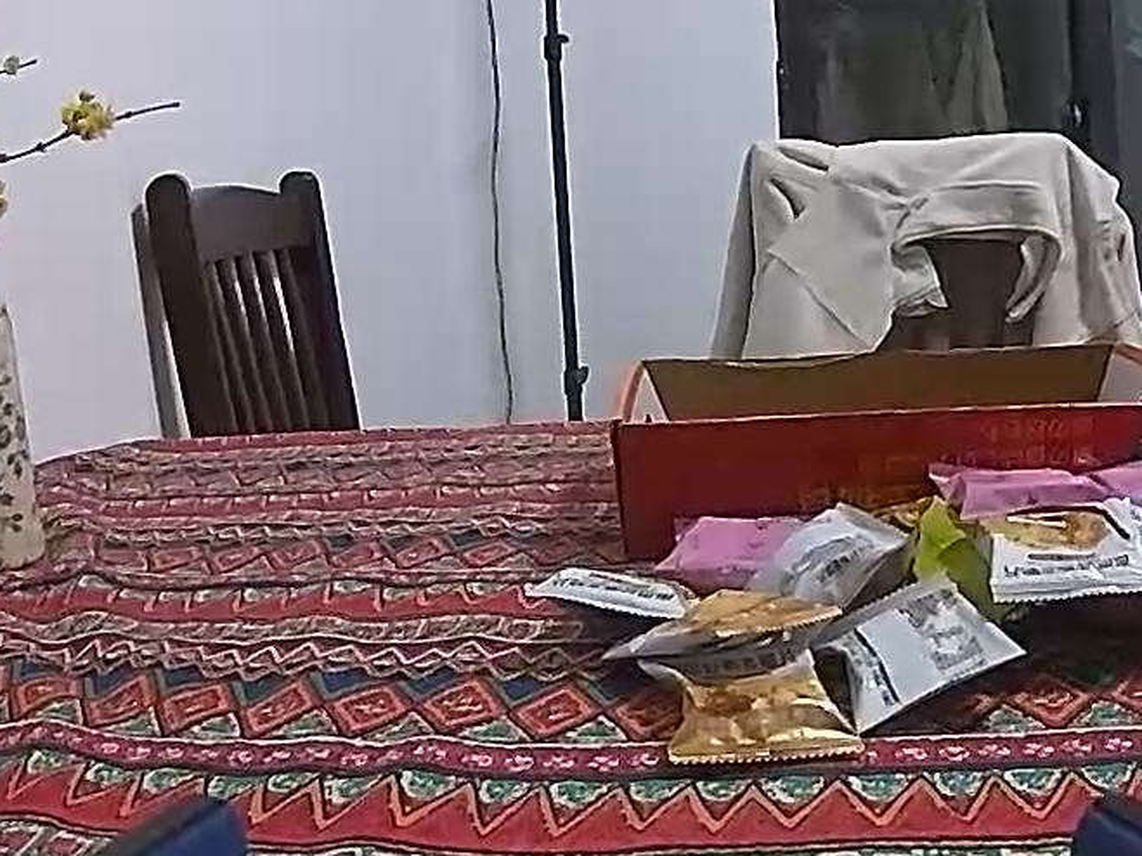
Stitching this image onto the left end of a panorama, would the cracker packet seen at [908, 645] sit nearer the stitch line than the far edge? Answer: Yes
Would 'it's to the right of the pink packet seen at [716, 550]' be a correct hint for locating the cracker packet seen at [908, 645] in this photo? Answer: Yes
